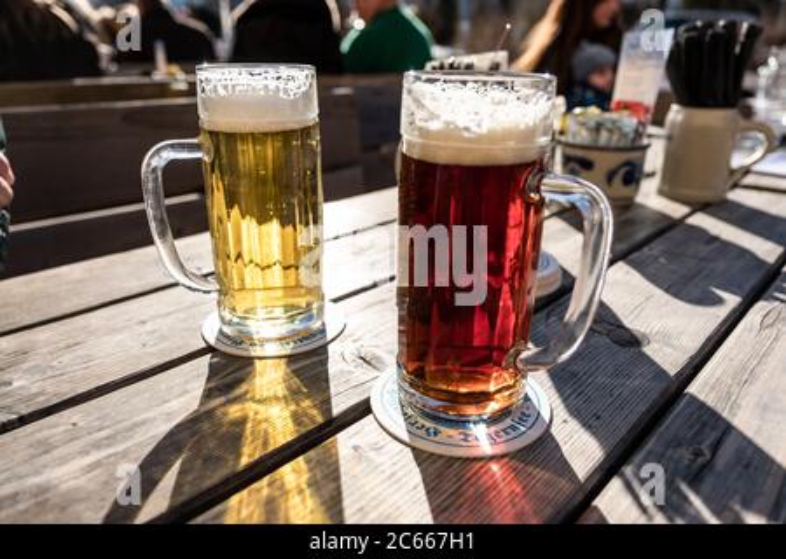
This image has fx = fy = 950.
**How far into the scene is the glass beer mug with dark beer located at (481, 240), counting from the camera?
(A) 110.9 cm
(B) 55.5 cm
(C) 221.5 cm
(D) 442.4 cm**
(B) 55.5 cm

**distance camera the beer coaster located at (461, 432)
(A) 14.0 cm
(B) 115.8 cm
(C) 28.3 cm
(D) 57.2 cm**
(D) 57.2 cm

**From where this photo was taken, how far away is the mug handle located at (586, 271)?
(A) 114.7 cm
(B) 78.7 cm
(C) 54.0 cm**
(C) 54.0 cm

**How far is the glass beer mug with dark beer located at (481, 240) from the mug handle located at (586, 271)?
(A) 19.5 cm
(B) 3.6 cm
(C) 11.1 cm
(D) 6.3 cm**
(D) 6.3 cm

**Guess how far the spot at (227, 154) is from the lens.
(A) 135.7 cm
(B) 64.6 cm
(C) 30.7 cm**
(B) 64.6 cm

